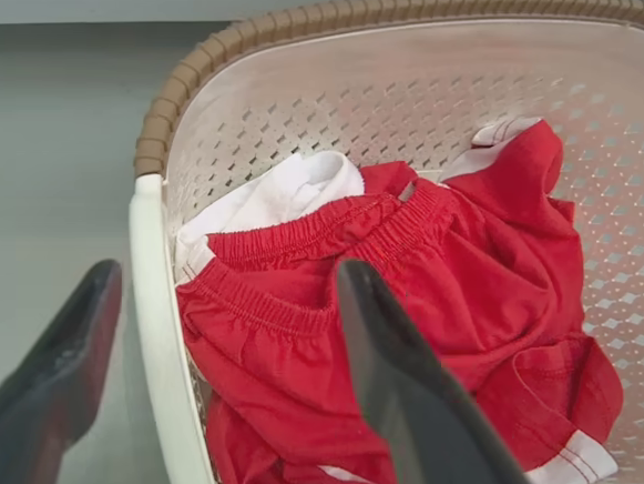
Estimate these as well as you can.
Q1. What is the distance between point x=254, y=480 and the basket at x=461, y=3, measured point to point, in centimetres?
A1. 22.2 cm

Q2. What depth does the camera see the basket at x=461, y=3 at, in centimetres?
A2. 22.5 cm

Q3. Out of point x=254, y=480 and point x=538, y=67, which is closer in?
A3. point x=254, y=480

